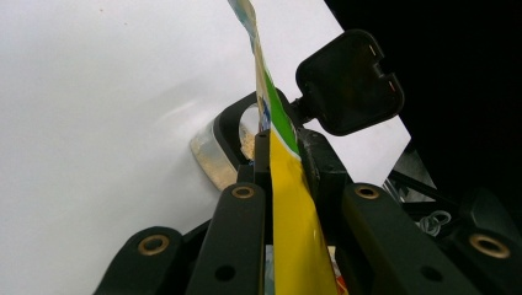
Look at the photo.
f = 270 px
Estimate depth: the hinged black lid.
20.8 centimetres
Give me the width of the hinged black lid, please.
7.2 centimetres
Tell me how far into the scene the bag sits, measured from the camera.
8.0 centimetres
